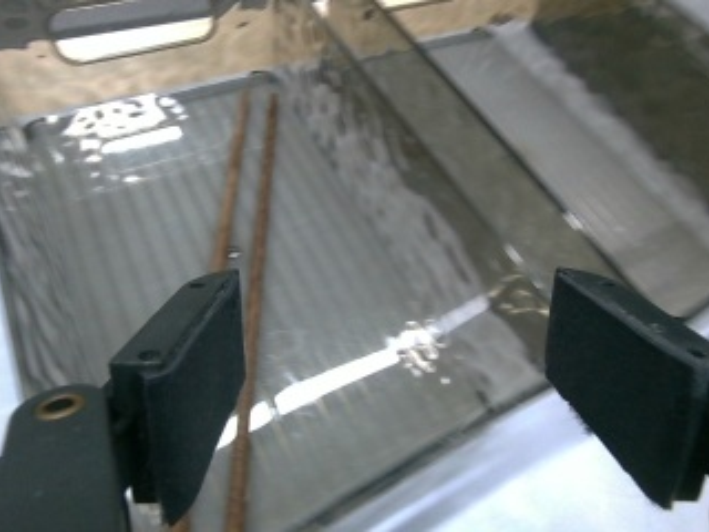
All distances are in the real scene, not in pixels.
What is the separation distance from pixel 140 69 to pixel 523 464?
0.29 metres

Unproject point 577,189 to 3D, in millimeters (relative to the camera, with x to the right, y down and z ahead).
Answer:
(140, -48, 299)

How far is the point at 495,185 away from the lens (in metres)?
0.21

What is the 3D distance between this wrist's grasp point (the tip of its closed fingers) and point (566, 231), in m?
0.10

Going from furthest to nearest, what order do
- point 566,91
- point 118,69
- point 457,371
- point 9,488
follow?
point 566,91
point 118,69
point 457,371
point 9,488

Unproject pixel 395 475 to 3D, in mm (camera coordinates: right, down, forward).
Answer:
(17, 86, 195)

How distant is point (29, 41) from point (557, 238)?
0.27 meters

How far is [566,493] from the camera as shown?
7.96 inches

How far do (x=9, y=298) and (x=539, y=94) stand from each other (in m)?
0.34

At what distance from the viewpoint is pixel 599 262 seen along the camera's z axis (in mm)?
175

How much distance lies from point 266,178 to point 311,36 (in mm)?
77

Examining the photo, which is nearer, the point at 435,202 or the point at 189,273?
the point at 435,202

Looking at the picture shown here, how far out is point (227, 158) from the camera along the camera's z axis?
0.28 m

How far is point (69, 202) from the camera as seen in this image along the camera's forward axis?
24.6cm

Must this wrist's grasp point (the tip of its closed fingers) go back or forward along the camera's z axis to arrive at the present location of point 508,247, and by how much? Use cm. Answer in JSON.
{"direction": "forward", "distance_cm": 5.6}

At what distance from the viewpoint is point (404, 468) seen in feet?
0.65

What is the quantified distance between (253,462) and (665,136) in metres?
0.30

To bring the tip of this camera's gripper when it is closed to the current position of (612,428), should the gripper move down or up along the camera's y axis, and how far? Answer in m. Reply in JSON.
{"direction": "down", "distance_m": 0.020}

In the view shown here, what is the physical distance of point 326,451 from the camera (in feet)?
0.65

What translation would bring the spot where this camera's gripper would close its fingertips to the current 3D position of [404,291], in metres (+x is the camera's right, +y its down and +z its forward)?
(0.014, 0.005, 0.128)

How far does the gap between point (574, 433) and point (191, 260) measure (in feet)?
0.65

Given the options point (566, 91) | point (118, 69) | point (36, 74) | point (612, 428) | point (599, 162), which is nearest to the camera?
point (612, 428)

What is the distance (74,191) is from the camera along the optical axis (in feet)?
0.82

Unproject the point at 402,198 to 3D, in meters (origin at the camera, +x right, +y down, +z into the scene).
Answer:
(0.022, -0.031, 0.221)

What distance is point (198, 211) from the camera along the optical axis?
0.25m

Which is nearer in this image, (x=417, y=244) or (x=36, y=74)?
(x=417, y=244)

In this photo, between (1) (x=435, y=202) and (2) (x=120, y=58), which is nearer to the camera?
(1) (x=435, y=202)
